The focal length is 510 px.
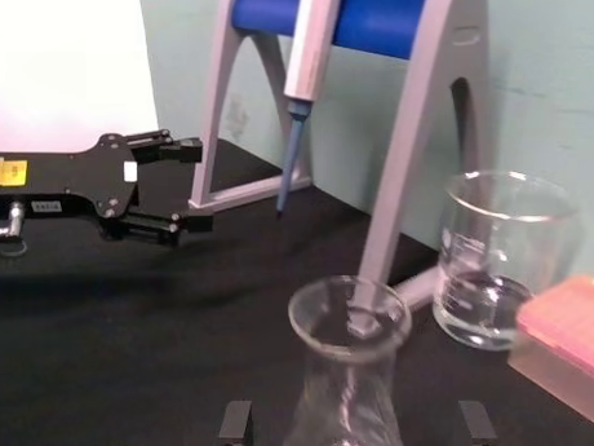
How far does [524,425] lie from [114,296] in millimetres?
344

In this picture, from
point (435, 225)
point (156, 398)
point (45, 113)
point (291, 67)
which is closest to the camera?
point (156, 398)

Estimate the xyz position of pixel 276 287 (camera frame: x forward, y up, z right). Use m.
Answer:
(0.464, -0.059, -0.018)

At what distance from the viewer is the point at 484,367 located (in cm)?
36.6

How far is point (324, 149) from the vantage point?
65.2cm

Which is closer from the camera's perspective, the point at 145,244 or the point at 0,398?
the point at 0,398

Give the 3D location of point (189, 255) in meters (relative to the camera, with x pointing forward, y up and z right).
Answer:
(0.515, -0.033, -0.107)

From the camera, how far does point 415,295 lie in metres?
0.430

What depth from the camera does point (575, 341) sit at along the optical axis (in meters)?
0.318

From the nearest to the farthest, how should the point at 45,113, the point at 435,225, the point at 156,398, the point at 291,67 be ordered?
the point at 156,398
the point at 291,67
the point at 435,225
the point at 45,113

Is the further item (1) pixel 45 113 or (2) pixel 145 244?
(1) pixel 45 113

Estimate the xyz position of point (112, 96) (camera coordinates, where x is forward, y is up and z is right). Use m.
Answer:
(1.047, 0.249, -0.362)

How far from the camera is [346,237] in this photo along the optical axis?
21.73 inches

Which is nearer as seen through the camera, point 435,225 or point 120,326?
point 120,326

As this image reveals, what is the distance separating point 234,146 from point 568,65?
0.549m

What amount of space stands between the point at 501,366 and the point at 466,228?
0.361 ft

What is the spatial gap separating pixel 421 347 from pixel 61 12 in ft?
2.924

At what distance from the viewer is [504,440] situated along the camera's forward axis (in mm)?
306

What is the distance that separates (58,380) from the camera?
1.179 ft

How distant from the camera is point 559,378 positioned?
33.1 centimetres

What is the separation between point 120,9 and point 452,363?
3.004 ft

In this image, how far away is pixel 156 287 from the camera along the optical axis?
18.27 inches

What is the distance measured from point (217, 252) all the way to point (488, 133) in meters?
0.281
